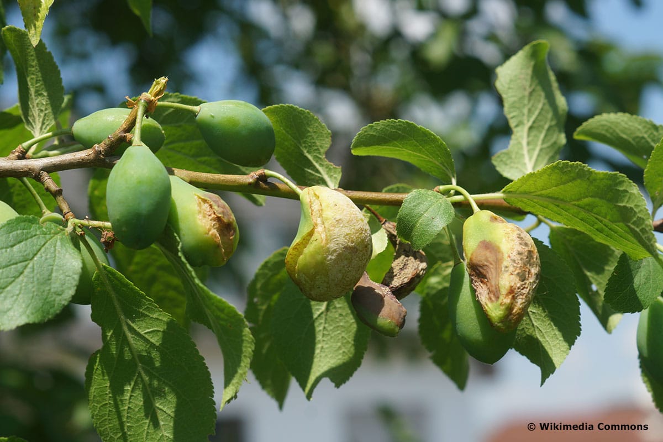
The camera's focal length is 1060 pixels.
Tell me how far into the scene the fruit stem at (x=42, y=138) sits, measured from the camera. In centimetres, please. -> 34.4 centimetres
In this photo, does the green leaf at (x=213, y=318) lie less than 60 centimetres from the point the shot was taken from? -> yes
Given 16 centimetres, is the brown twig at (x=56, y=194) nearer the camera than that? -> no
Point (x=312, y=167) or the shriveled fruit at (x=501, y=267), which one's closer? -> the shriveled fruit at (x=501, y=267)
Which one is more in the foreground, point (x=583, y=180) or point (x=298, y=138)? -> point (x=583, y=180)
